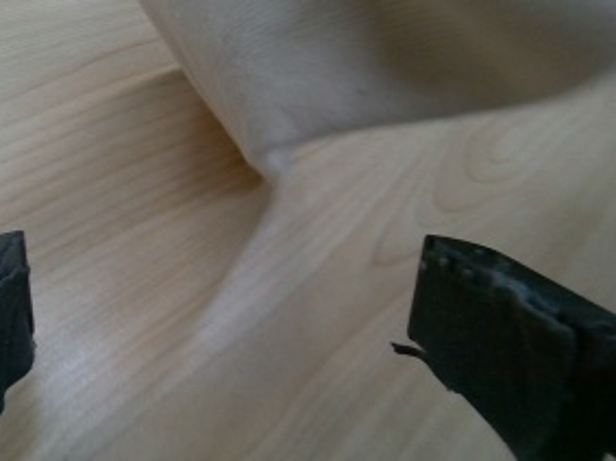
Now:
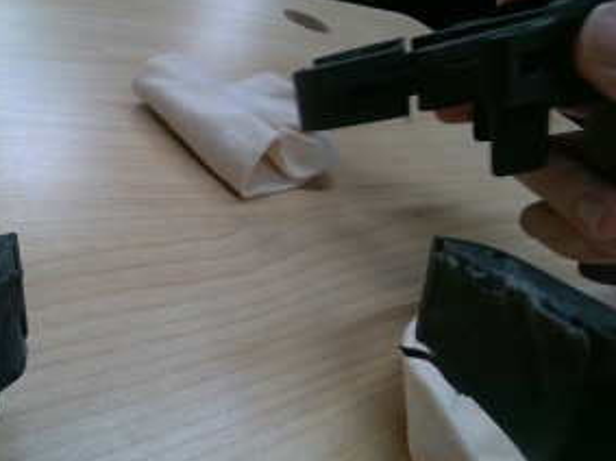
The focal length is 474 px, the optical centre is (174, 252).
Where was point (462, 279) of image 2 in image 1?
on the gripper
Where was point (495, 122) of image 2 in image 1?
moved
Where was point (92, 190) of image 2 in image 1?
out of view
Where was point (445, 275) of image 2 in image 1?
on the gripper
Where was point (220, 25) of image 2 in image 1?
out of view
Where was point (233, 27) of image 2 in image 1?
out of view
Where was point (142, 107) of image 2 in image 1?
out of view
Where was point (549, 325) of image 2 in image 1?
on the gripper
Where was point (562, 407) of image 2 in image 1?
on the gripper
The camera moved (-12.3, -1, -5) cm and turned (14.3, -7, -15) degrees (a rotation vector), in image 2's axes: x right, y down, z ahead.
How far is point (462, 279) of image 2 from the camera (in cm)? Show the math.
Same point in image 1: it moves with the camera, so can't triangulate
Depth ≈ 8.1 cm
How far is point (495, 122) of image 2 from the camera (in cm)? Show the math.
Same point in image 1: it moved, so can't triangulate
Depth ≈ 16.3 cm
